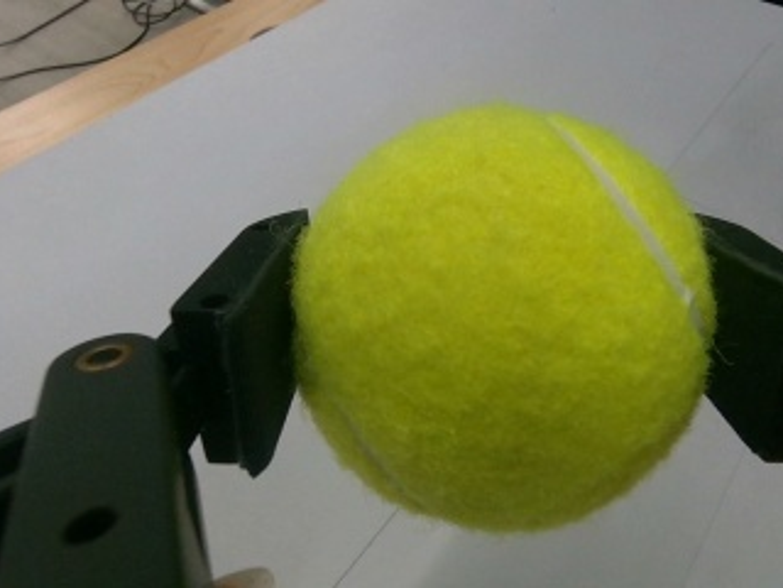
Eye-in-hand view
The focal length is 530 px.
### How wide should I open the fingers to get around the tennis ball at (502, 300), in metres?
About 0.065 metres across.

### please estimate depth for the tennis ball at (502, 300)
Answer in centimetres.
Around 7.0 centimetres.

